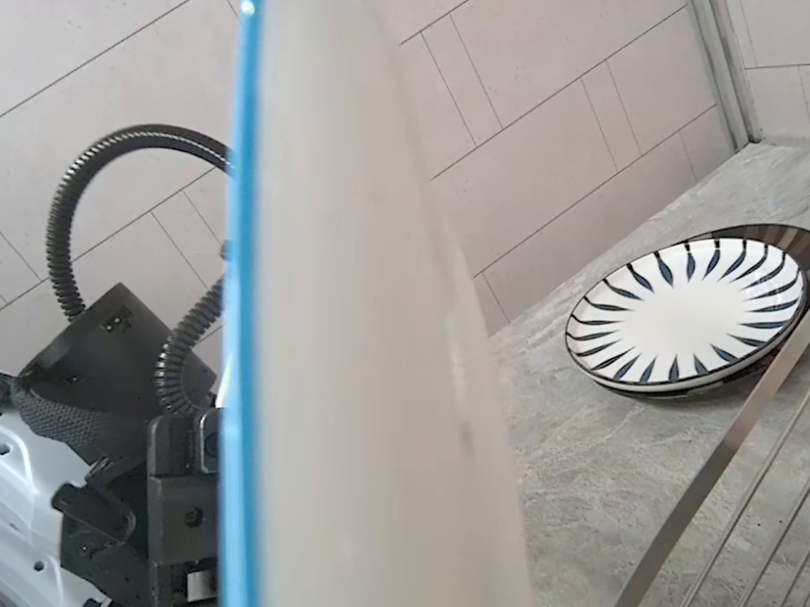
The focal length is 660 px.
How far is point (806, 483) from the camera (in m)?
0.420
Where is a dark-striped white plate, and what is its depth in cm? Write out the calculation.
Pixel: (694, 310)
Edge pixels: (570, 355), (805, 277)
Size in the image = sqrt((805 - 570)^2 + (355 - 277)^2) = 248 px
Physical size: about 19.9 cm
Depth = focal length * physical size / size in the image = 660 * 19.9 / 248 = 53.0 cm
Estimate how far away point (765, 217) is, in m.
0.671
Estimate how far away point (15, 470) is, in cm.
32.3
